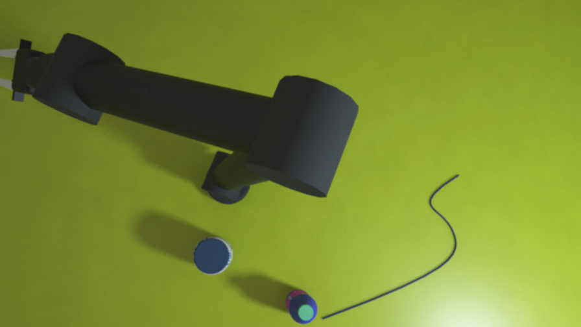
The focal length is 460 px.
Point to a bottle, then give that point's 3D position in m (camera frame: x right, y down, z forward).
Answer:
[301, 306], at (0.022, 0.289, 0.929)

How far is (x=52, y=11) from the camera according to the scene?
113.2cm

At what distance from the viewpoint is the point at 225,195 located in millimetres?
953

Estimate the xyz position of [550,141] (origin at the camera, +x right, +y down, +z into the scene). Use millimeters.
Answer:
(674, -56, 1191)

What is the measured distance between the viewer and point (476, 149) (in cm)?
117.0

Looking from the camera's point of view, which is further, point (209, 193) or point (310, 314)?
point (209, 193)

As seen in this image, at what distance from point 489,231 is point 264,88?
663 millimetres

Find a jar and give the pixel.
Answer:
(213, 255)

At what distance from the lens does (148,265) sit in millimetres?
1056

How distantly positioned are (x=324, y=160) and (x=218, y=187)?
1.930ft

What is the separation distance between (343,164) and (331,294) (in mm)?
312

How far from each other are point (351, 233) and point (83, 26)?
2.726 feet

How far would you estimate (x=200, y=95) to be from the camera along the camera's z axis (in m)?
0.45

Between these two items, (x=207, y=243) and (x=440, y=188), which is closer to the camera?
(x=207, y=243)

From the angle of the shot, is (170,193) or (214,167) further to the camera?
(170,193)

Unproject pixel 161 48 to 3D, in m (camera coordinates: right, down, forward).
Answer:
(-0.322, -0.286, 1.141)

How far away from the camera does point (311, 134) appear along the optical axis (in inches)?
15.21

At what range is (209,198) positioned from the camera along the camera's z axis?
109.2 centimetres

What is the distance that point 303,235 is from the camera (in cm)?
109.7
